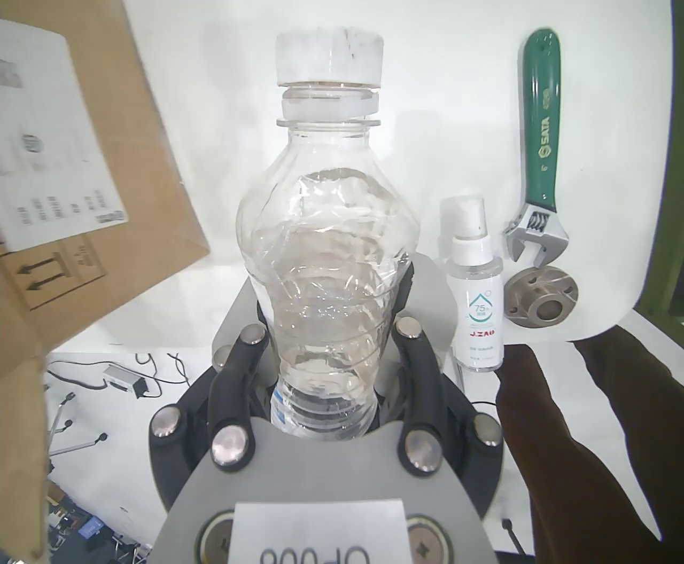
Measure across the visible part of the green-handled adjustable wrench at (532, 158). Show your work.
Real span ~ 15.5 cm
Opposite edges: (527, 40), (537, 267)
Apparent span = sqrt((537 - 527)**2 + (267 - 40)**2) = 227 px
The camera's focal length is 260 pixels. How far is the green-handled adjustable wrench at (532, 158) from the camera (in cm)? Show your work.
Distance = focal length * real span / apparent span = 260 * 15.5 / 227 = 17.8 cm
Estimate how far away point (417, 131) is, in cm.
18.1
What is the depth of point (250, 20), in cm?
17.4
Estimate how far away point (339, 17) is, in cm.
16.2
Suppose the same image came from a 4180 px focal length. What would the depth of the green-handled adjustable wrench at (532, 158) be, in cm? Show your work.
Distance = focal length * real span / apparent span = 4180 * 15.5 / 227 = 285.4 cm
